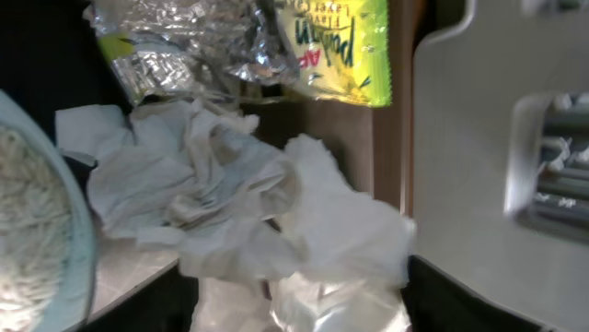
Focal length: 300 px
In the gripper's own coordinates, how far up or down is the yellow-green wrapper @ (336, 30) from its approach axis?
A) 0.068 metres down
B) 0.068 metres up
B
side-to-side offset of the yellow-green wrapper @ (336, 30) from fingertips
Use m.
0.020 metres to the right
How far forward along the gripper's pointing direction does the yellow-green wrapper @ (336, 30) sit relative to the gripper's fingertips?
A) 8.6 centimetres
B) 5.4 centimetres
A
